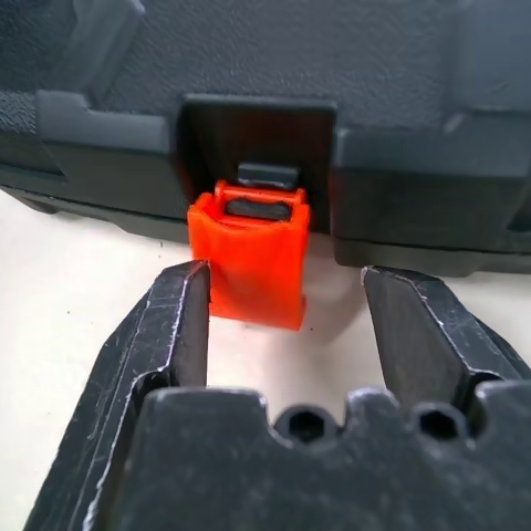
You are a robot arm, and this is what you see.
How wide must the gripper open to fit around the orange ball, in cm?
I don't see any orange ball in this image.
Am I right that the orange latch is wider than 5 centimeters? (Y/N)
N
